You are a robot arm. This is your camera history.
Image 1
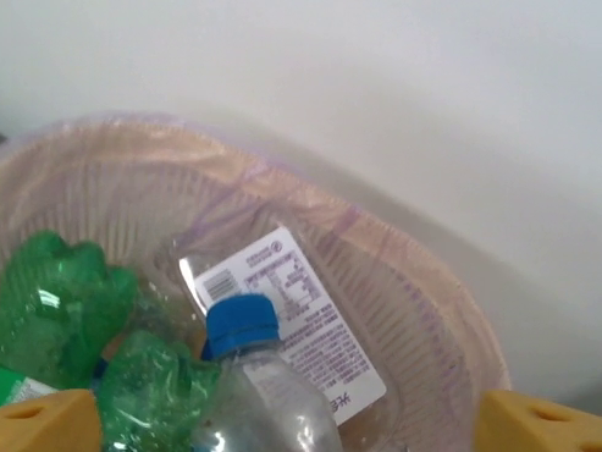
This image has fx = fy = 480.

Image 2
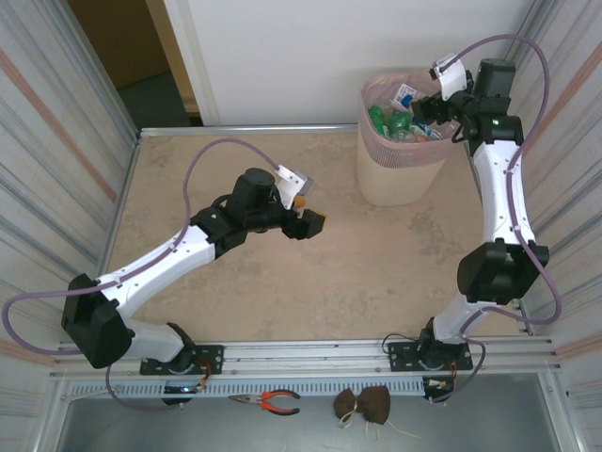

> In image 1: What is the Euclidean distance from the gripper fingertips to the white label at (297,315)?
133 millimeters.
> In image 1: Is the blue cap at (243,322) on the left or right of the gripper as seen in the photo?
Left.
